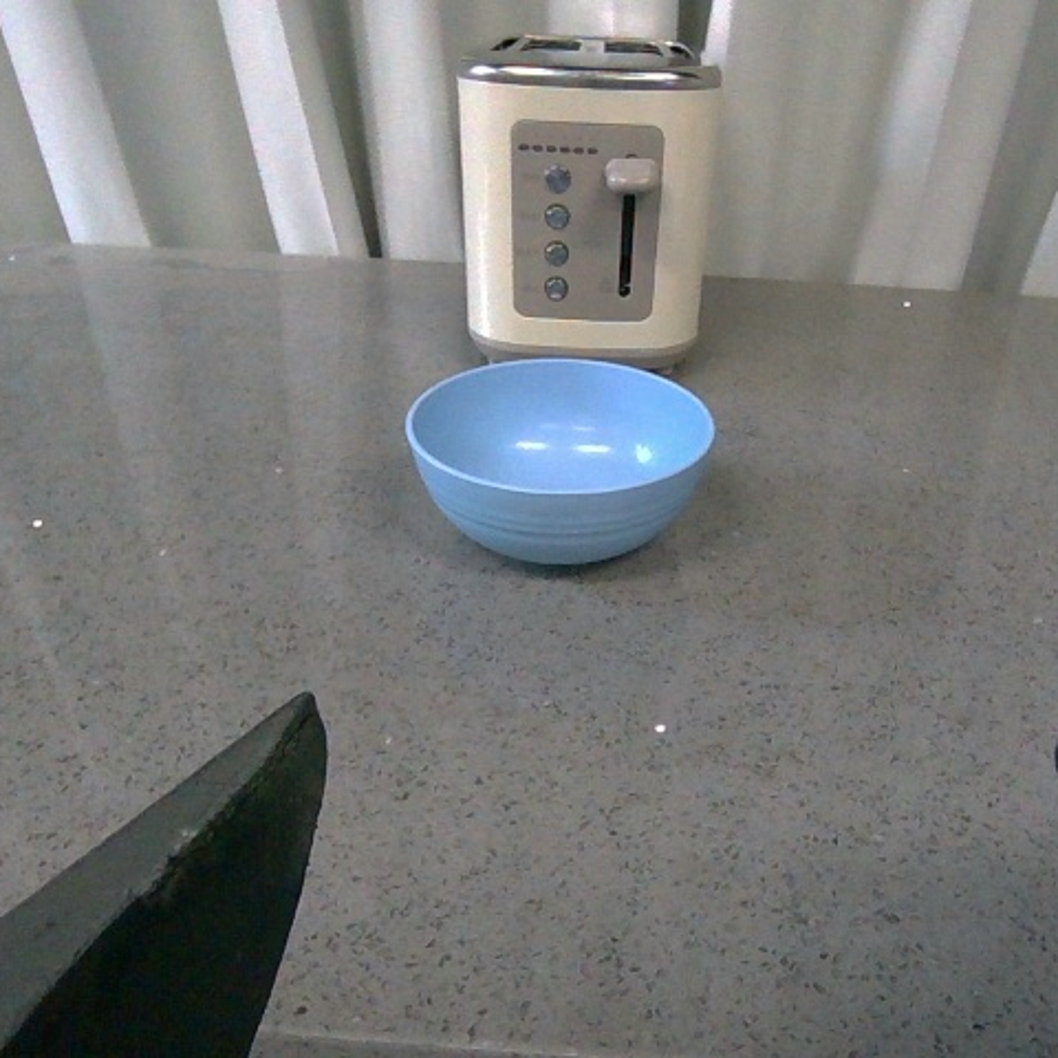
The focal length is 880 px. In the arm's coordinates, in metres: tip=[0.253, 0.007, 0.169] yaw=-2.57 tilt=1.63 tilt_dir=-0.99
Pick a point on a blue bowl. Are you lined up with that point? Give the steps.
Blue bowl: pixel (560, 457)
Where the gripper would land if it went straight down: below the picture
Error right in the picture ≈ -0.026 m
Error up in the picture ≈ 0.342 m
Picture right, in the arm's axes = (cos(yaw), sin(yaw)) = (cos(-2.57), sin(-2.57)) = (-0.841, -0.541)
Picture up, in the arm's axes = (-sin(yaw), cos(yaw)) = (0.541, -0.841)
Move = error right × picture right + error up × picture up = -0.026 × (-0.841, -0.541) + 0.342 × (0.541, -0.841) = (0.207, -0.274) m
New position = tip + move = (0.253, 0.007) + (0.207, -0.274) = (0.460, -0.267) m
Length of the move = √(0.207² + (-0.274)²) = 0.343 m
Lined up (within 0.02 m)? 0.343 ≥ 0.02, so no
